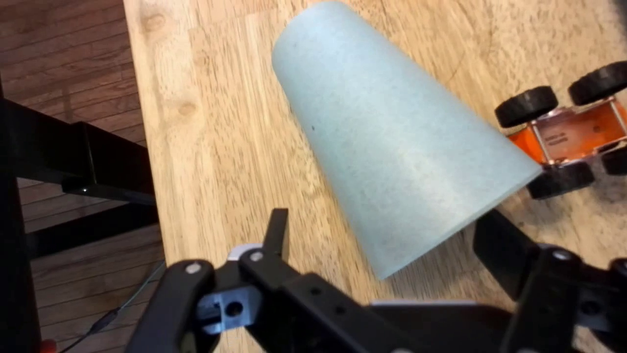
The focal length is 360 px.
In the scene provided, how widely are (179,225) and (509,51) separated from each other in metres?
0.23

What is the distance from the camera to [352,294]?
209 millimetres

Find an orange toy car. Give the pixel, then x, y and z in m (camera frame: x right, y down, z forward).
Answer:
[572,135], at (0.129, -0.022, 0.180)

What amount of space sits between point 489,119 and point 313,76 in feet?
0.36

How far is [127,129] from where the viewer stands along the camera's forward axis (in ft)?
4.02

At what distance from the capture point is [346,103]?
0.17 meters

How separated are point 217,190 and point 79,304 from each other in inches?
48.58

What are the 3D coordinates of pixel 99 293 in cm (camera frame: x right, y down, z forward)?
(-69.5, 36.8, 115.6)

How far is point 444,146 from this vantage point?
14.7 centimetres

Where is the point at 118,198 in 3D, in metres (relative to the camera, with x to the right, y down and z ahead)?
(-0.349, 0.035, 0.636)

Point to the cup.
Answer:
(392, 133)

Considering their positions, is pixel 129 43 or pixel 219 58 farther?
pixel 129 43

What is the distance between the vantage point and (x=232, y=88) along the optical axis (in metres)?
0.23

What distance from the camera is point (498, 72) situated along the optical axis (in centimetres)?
21.9

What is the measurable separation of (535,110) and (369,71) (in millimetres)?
84

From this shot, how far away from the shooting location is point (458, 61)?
0.727 feet

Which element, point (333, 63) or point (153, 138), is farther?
point (153, 138)

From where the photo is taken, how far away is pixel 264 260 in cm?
11.4
